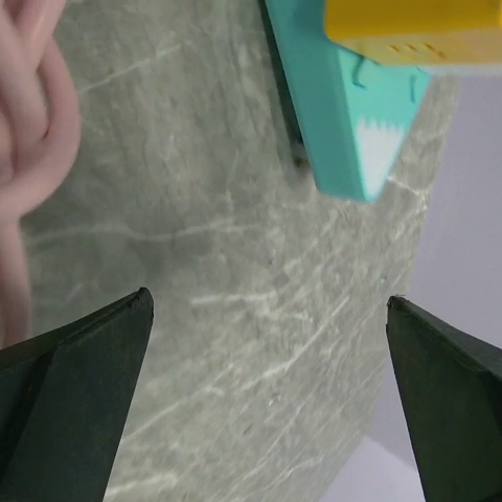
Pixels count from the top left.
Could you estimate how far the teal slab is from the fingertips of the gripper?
Around 9.6 cm
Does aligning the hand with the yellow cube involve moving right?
Yes
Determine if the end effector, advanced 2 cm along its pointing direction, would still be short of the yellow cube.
Yes
